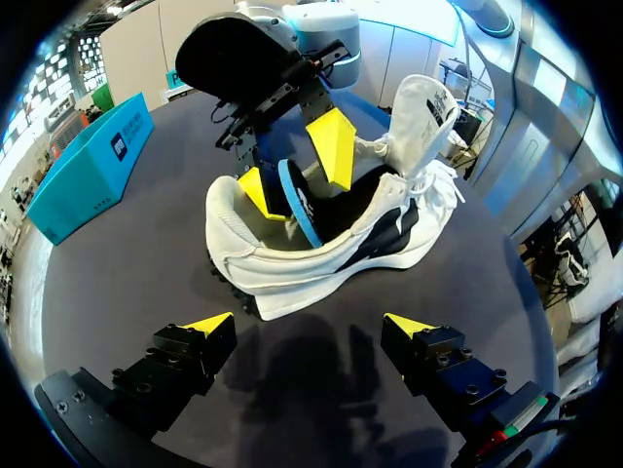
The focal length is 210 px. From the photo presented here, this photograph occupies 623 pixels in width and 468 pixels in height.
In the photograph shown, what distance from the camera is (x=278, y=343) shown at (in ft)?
0.545

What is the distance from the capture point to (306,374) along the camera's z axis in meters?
0.151

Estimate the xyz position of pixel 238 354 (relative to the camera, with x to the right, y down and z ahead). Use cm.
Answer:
(-6.4, 10.5, 15.8)

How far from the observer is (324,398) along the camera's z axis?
139 millimetres

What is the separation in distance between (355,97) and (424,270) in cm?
54.6

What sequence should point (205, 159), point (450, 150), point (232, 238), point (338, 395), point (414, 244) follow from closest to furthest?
point (232, 238) → point (338, 395) → point (414, 244) → point (205, 159) → point (450, 150)

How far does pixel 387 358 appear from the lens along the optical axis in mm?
158

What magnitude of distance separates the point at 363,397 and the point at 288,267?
0.450 ft

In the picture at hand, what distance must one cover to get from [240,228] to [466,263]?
269mm

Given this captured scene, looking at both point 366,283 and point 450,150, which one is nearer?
point 366,283

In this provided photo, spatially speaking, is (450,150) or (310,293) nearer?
(310,293)

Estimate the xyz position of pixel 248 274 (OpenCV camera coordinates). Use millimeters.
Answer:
(-41, 24, 133)

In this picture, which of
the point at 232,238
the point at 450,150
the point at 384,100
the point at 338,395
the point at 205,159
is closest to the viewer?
the point at 232,238

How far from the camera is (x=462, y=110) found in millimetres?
1439

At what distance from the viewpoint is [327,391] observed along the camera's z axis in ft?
0.468

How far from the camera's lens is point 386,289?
0.197 m

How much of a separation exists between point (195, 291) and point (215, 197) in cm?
12.8

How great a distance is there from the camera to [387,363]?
0.156m

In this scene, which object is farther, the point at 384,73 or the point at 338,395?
the point at 384,73

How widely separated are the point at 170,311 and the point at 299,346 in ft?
0.459

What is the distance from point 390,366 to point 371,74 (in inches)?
100.24

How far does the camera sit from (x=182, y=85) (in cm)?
99.1

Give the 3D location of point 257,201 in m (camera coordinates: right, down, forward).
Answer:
(-0.033, -0.024, 0.126)
